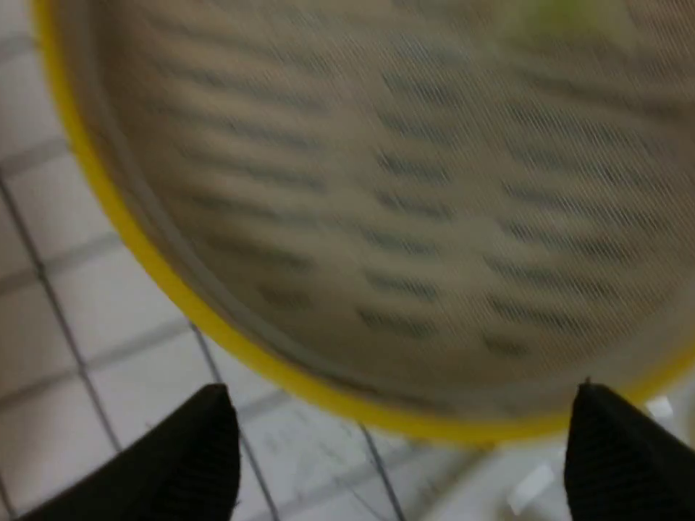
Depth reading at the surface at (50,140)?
about 26.9 cm
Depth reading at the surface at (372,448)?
about 26.6 cm
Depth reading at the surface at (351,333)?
about 23.4 cm
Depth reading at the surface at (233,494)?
about 11.3 cm
